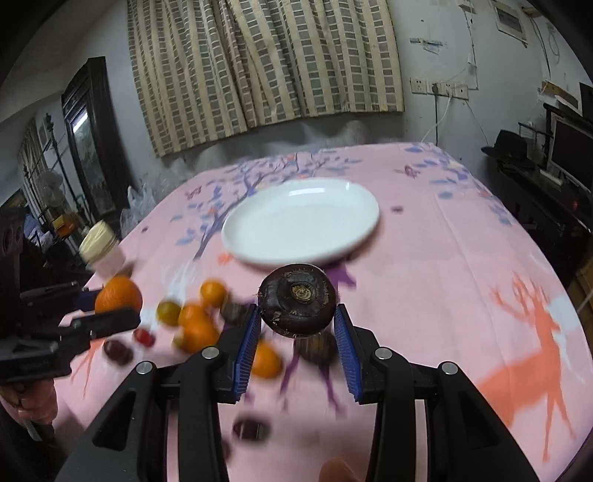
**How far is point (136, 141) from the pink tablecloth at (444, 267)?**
~1799mm

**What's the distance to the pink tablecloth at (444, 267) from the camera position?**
~243mm

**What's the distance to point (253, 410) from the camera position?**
~167mm

